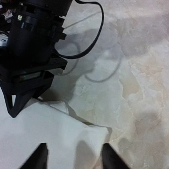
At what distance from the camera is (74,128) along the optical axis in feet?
0.548

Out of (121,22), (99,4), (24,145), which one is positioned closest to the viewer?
(24,145)

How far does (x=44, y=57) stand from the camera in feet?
0.451

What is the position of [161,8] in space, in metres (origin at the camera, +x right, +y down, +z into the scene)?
(0.178, -0.170, 0.235)

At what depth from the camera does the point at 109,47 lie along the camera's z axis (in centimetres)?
21.9

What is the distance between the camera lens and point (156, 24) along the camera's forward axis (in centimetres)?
21.9

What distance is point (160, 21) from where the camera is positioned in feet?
0.724

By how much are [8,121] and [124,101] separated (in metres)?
0.189

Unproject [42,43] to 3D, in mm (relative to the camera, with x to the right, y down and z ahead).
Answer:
(-42, -42, 125)

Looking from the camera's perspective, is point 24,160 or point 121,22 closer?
point 24,160

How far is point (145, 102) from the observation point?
0.172m

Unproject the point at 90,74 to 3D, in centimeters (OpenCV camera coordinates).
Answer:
(1.0, -1.5, 20.7)

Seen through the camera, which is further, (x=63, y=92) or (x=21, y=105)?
(x=63, y=92)

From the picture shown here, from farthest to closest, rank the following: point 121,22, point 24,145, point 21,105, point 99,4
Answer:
point 99,4
point 121,22
point 24,145
point 21,105

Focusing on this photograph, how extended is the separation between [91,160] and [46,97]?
118 millimetres

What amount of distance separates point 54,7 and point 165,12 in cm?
25.4

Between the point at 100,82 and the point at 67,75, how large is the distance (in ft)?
0.184

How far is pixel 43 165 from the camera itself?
7.6cm

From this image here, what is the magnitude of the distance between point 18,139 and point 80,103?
0.116 meters

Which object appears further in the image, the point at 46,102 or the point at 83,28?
the point at 83,28

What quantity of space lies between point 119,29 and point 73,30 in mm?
91

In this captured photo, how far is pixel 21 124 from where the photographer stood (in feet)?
0.615

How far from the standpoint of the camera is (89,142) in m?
0.156
